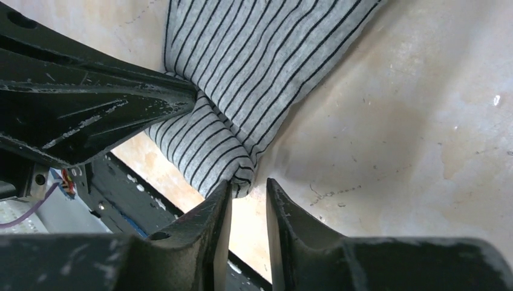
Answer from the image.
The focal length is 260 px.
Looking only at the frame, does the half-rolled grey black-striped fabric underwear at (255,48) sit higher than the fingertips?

Yes.

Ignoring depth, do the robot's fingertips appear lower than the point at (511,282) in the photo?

No.

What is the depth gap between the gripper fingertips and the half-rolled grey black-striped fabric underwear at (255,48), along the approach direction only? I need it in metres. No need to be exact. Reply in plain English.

Ignoring sideways offset, the half-rolled grey black-striped fabric underwear at (255,48) is ahead of the fingertips along the tool axis by 0.04 m.

